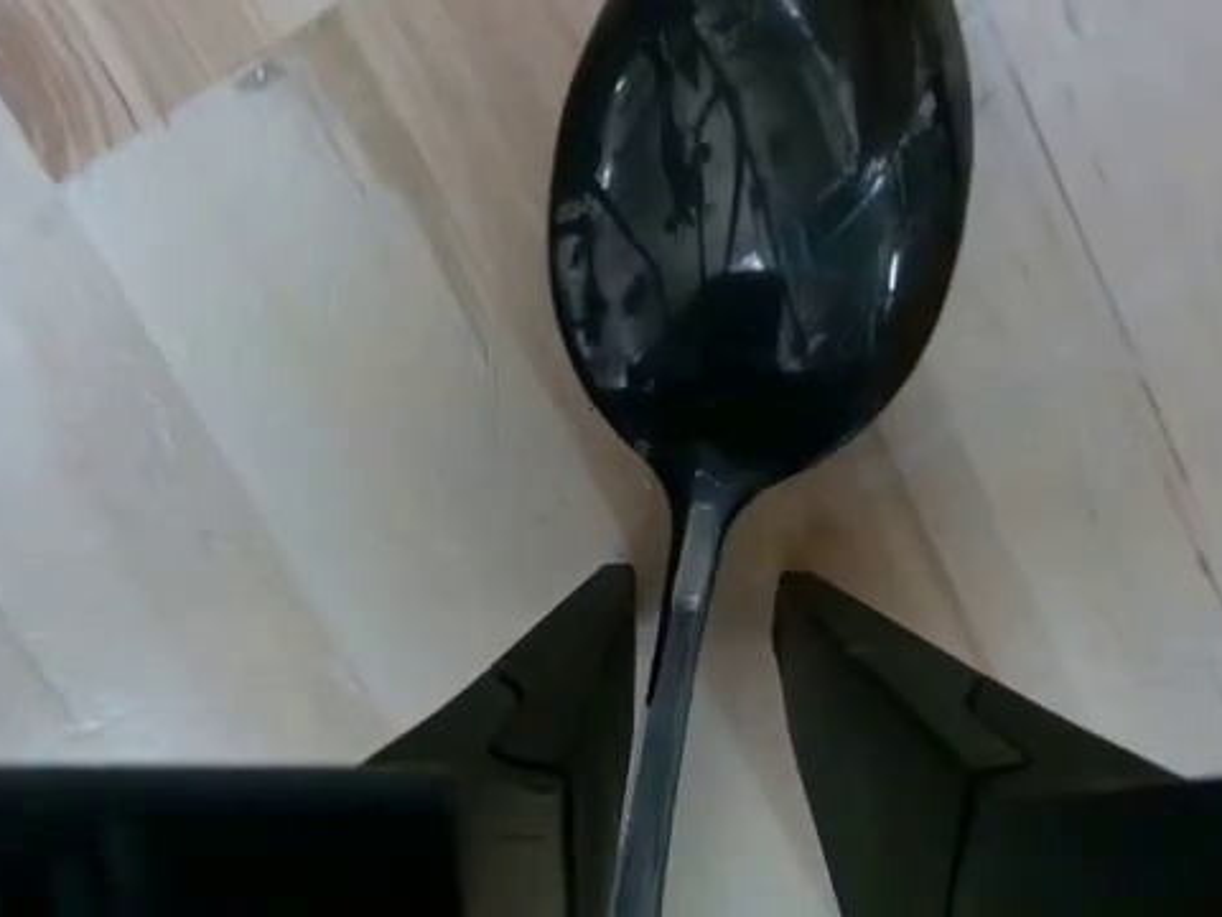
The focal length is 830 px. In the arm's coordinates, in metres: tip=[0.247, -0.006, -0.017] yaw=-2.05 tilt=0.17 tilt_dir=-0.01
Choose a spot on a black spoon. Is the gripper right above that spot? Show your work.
Black spoon: pixel (759, 243)
Where the gripper would land: (713, 601)
Gap right in the image ~ 0.003 m
Gap up in the image ~ 0.044 m
Image right, in the arm's axes = (cos(yaw), sin(yaw)) = (cos(-2.05), sin(-2.05)) = (-0.461, -0.887)
Image up, in the arm's axes = (-sin(yaw), cos(yaw)) = (0.887, -0.461)
Move = gap right * image right + gap up * image up = 0.003 * (-0.461, -0.887) + 0.044 * (0.887, -0.461) = (0.038, -0.023) m
Target = tip + move = (0.247, -0.006) + (0.038, -0.023) = (0.285, -0.029) m
Length of the move = sqrt(0.038**2 + (-0.023)**2) = 0.044 m
Lined up (within 0.02 m)? 0.044 >= 0.02, so no
